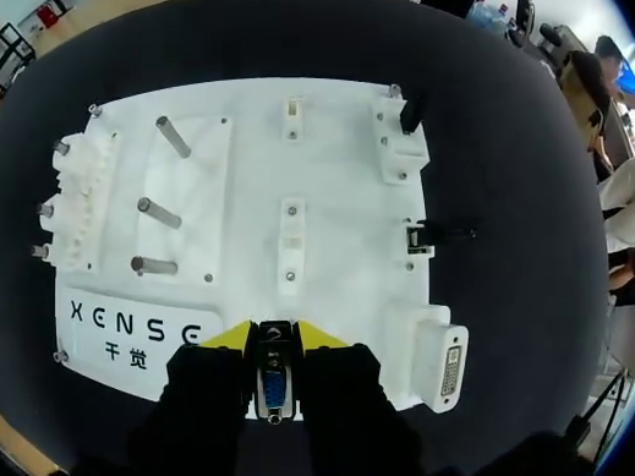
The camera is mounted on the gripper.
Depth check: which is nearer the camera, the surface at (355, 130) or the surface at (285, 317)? Looks like the surface at (285, 317).
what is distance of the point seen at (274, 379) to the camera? I'd say 3.8 inches.
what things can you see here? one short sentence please a white board with pegs and connectors on a dark round table, a gripper, and people in the background.
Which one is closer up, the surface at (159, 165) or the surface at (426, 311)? Going with the surface at (426, 311).
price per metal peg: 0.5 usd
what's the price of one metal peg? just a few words 0.5 usd
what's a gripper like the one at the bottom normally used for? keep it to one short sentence it's used for grabbing and holding objects.
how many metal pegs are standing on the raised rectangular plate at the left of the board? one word three
